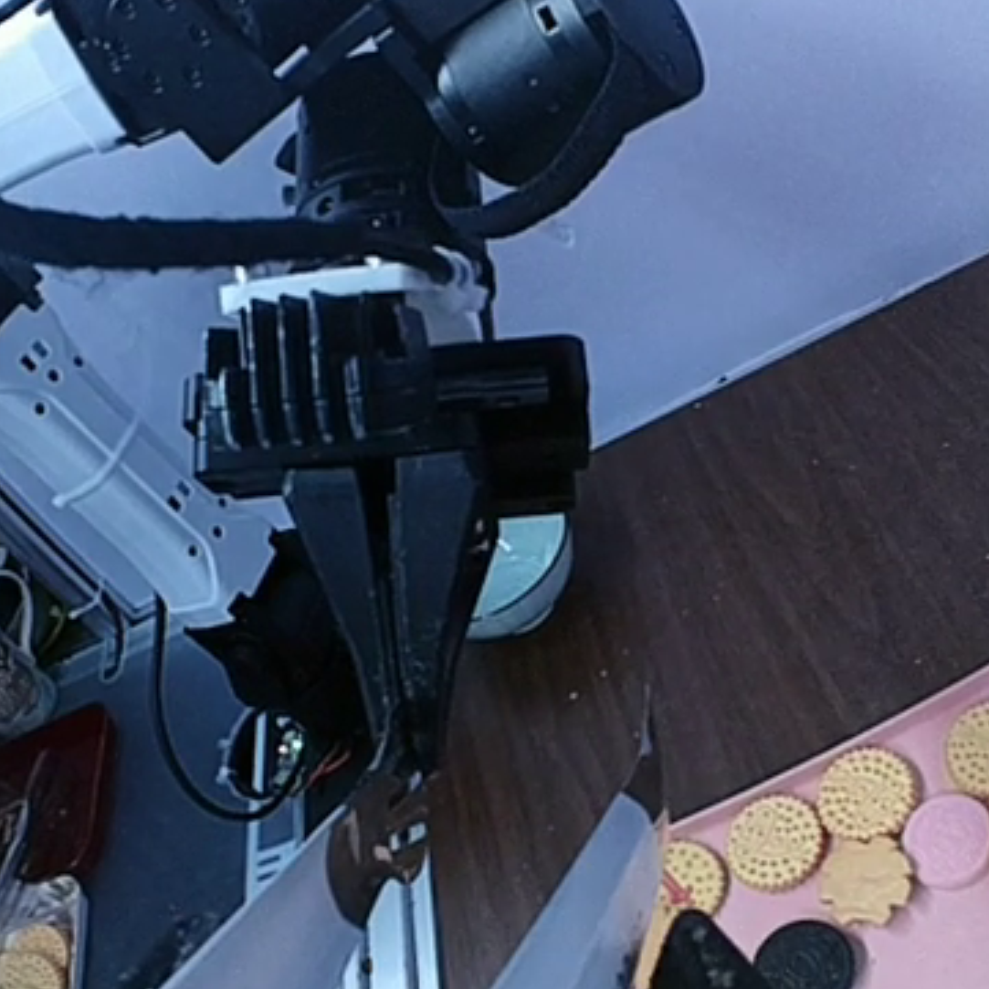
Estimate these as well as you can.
What's the vertical direction in the image for the gripper to retreat from the pink tray seen at <979, 973>? Answer: Up.
Is the pink tray seen at <979, 973> to the right of the gripper? Answer: Yes.
Quick check: is the hand left or right of the pale pink round cookie in the frame? Answer: Left.
